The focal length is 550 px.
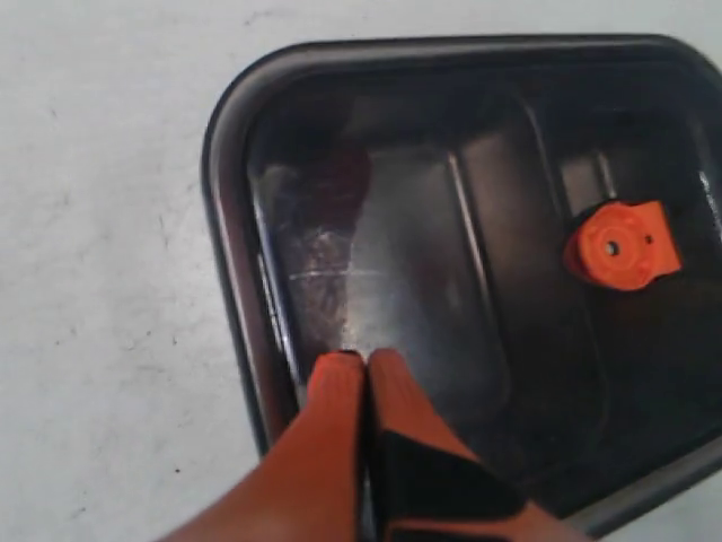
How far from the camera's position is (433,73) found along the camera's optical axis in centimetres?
18.4

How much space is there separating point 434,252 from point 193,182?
100mm

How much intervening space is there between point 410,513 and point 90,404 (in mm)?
151

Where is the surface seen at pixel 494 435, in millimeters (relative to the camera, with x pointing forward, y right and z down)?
(230, 56, 78)

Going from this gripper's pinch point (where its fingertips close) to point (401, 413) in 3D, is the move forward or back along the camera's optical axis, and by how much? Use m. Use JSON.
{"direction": "back", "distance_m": 0.031}

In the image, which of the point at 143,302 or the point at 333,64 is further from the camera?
the point at 143,302

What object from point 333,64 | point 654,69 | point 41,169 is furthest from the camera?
point 654,69

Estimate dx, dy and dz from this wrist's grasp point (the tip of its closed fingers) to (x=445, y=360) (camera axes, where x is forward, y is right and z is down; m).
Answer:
(0.106, 0.033, 0.015)

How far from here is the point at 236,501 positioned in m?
0.066

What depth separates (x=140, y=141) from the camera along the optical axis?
7.78 inches

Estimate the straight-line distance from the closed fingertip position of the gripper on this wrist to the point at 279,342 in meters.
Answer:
0.033

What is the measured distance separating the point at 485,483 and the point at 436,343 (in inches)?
6.16

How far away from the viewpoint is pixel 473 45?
0.602 feet

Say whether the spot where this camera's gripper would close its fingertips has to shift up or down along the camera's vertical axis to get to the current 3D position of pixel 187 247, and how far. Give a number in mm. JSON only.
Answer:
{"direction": "up", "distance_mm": 31}

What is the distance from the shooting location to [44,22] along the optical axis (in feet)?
0.631

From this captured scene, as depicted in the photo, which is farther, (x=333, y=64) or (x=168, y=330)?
(x=168, y=330)

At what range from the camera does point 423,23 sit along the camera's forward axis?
0.821 feet

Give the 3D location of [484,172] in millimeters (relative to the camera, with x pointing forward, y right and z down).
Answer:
(235, 53, -31)

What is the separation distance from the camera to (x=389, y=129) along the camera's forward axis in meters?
0.216

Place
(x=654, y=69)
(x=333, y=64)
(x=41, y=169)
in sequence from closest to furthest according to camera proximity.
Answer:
(x=333, y=64) → (x=41, y=169) → (x=654, y=69)

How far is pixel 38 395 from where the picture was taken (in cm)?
17.6

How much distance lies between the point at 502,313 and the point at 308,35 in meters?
0.141

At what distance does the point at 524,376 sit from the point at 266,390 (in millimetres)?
134

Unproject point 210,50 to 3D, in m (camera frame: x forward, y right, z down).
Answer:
(0.212, -0.057, -0.074)

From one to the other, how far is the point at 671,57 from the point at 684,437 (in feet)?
0.467

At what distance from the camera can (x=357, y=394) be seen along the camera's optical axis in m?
0.095
